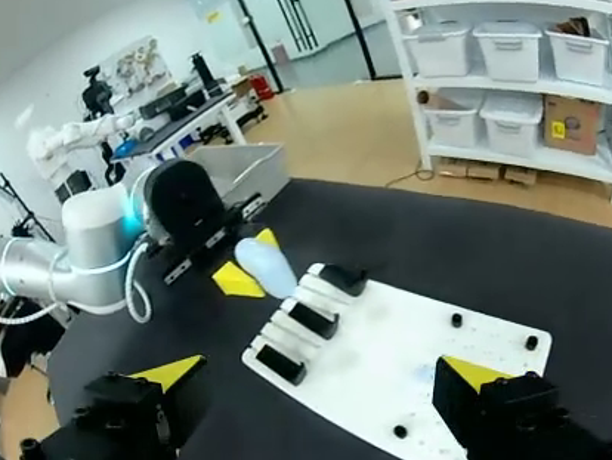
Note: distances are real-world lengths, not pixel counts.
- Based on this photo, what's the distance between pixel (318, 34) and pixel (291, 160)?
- It comes to 222 cm.
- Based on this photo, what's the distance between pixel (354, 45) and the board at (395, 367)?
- It comes to 395 cm.
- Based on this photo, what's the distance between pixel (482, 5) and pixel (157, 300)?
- It comes to 200 cm.
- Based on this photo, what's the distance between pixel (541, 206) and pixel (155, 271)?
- It comes to 159 cm.
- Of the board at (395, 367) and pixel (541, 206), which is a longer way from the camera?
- Probably pixel (541, 206).
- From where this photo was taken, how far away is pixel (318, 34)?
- Maybe 349 cm.
